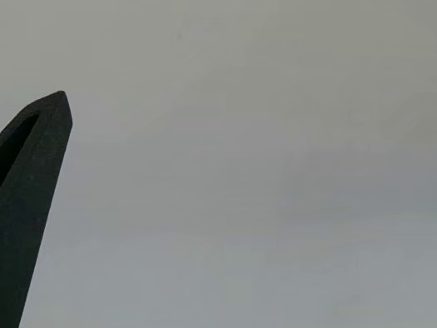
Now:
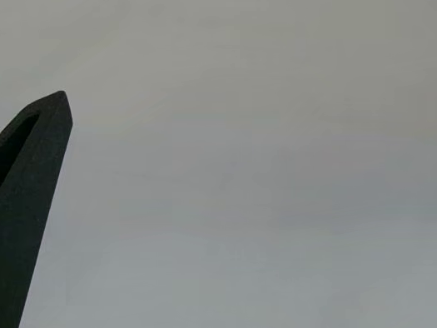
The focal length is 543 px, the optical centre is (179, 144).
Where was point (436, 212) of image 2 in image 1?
[435, 212]
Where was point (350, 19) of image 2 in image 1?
[348, 21]
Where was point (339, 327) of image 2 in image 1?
[338, 325]
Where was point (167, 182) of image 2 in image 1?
[168, 182]
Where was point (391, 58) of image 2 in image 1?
[390, 60]
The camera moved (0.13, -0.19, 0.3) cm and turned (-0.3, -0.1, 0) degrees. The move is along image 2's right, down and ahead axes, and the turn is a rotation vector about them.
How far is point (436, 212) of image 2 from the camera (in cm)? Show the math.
In image 1: (435, 212)
Lens distortion: too large to triangulate
Depth ≈ 39.9 cm
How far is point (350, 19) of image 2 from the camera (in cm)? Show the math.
In image 1: (348, 21)
Lens distortion: small
Without the rotation = (348, 21) rotated by (0.3, 0.1, 0) degrees = (349, 18)
Shift in x = 349 - 350 = -1 px, too small to triangulate
Depth ≈ 59.1 cm
